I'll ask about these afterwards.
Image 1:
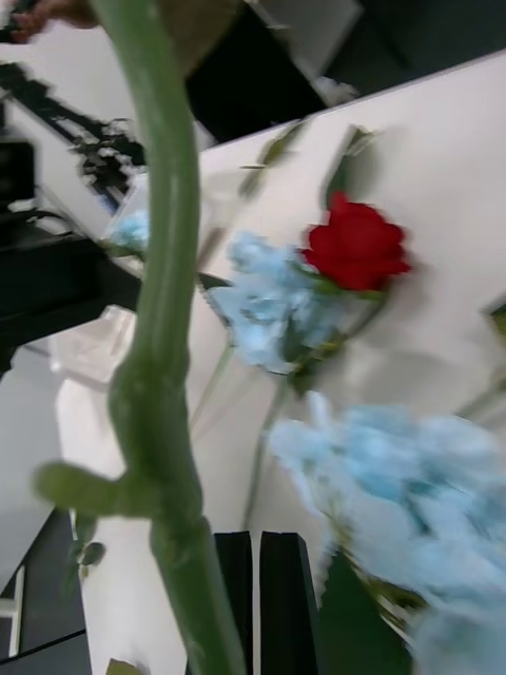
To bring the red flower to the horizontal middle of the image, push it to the left.
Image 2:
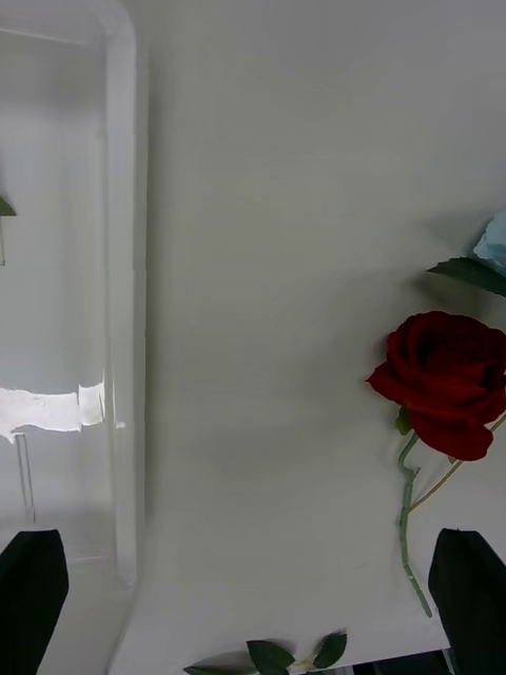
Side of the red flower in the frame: right.
